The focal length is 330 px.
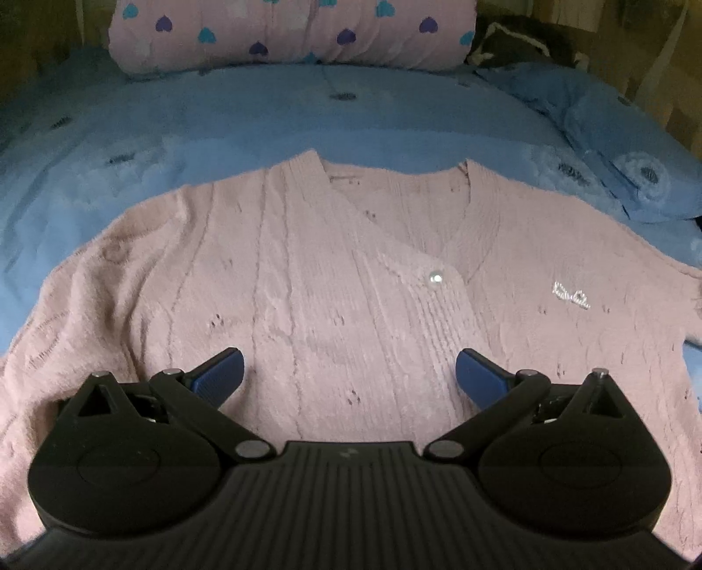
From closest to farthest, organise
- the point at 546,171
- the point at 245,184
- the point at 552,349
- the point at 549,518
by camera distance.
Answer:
the point at 549,518 < the point at 552,349 < the point at 245,184 < the point at 546,171

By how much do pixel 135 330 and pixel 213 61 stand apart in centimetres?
66.3

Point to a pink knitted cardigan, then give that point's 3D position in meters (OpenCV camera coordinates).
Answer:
(333, 280), at (-0.014, 0.002, 0.212)

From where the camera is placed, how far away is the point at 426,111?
0.455m

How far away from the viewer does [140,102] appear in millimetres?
441

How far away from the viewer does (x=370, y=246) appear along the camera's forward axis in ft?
0.775

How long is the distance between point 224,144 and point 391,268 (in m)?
0.248

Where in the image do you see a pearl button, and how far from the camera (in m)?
(435, 277), 0.219 m

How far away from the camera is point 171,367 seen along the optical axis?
15.7 cm

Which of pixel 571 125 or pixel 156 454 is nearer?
pixel 156 454

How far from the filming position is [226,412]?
5.84 inches

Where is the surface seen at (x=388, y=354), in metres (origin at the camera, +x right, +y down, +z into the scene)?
(0.019, 0.043, 0.182)

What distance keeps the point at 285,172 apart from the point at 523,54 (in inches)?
39.63

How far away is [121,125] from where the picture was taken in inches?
14.59

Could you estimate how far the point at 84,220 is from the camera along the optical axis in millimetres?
231

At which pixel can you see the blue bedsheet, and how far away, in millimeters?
(219, 131), 353 millimeters

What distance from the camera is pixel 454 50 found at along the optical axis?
61.7 cm

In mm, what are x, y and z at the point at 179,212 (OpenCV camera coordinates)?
(-140, -51, 233)

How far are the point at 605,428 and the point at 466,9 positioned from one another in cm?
83.3

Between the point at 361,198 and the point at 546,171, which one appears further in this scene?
the point at 546,171
